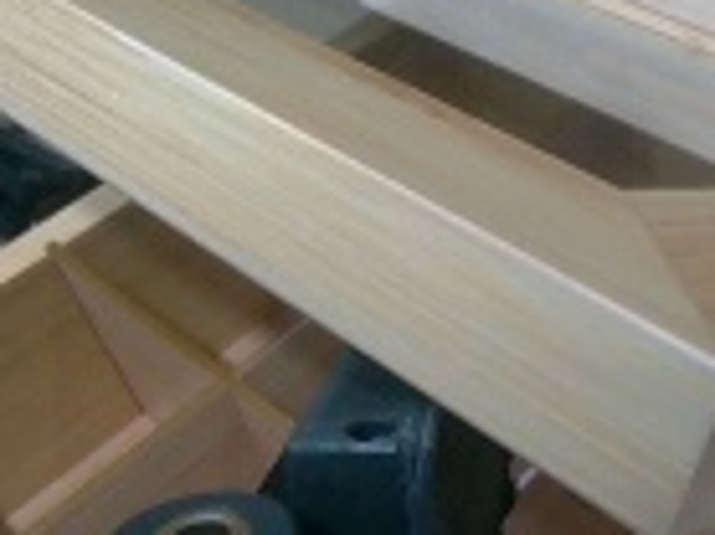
Question: How far would I have to move to get from the box at (12, 372) to the surface at (208, 372) in a straight line?
[1] 3.4 cm
[2] 7.0 cm
[3] 1.6 cm
Answer: [2]

Question: Which sits closer to the camera, the box at (12, 372) or the surface at (131, 110), in this frame?
[1] the surface at (131, 110)
[2] the box at (12, 372)
Answer: [1]

Question: Checking: how far is the lid at (321, 192) from my camera right now?
[1] 1.9 cm
[2] 8.8 cm
[3] 4.1 cm
Answer: [2]

Question: How far away from the viewer does the surface at (429, 388) sit?
[1] 12.3 cm
[2] 26.9 cm
[3] 8.3 cm
[4] 18.2 cm
Answer: [3]

